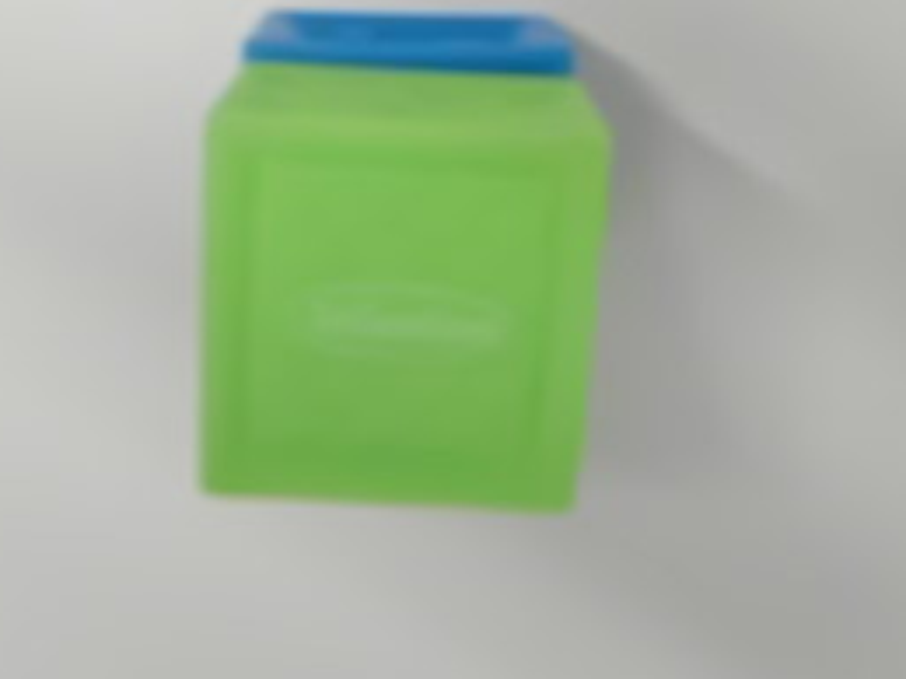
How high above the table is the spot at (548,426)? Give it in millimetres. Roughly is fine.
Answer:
106
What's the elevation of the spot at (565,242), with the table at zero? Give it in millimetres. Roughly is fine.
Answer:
106
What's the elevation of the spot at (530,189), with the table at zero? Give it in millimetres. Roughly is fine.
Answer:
106
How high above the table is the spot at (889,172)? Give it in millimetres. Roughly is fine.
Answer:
0
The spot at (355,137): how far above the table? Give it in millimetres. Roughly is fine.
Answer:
105
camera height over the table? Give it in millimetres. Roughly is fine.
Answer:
337
